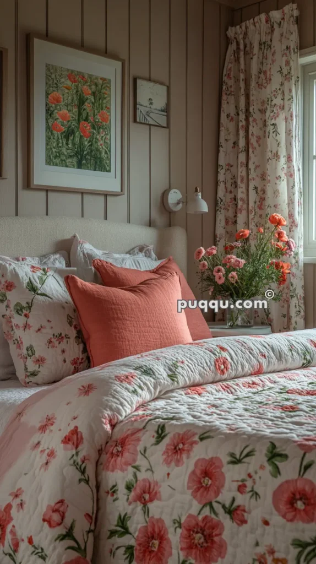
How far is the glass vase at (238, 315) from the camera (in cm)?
303.3
